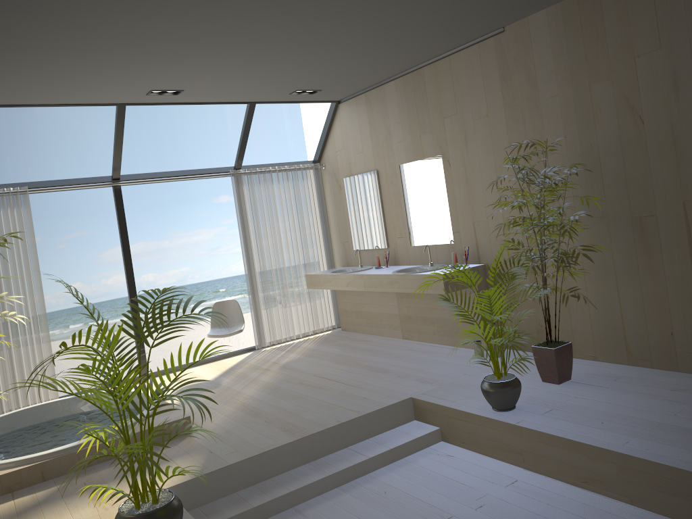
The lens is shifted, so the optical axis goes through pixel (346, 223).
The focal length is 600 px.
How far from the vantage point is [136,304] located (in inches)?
247

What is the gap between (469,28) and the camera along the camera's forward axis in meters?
4.85

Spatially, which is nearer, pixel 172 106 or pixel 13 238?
pixel 13 238

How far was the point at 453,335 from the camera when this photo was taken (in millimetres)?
5748

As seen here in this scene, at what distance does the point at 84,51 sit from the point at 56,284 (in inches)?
499

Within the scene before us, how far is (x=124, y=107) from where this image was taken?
18.8ft

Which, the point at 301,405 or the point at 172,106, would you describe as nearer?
the point at 301,405

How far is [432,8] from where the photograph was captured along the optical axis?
13.9 ft

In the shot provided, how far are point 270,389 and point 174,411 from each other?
3.10ft

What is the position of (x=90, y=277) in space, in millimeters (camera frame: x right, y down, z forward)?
(-6661, 1401, 15578)

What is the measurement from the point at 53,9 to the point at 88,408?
11.4 ft

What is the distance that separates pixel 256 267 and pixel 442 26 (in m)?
3.56

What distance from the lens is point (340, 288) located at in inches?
258

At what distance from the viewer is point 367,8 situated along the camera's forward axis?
404cm

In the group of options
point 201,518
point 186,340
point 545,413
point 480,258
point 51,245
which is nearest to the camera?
point 201,518

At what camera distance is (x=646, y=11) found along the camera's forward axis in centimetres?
399

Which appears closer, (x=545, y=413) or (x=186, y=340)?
(x=545, y=413)

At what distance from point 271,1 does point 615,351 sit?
3.49 metres

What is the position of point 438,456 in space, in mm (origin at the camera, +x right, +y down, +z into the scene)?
(611, 1530, 3931)

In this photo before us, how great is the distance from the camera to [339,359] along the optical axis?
233 inches

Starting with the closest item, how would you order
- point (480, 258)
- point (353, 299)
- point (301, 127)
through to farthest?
point (480, 258) < point (353, 299) < point (301, 127)

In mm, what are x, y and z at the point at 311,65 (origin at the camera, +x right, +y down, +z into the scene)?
(-309, -1400, 5310)

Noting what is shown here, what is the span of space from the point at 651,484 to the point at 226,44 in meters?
3.79
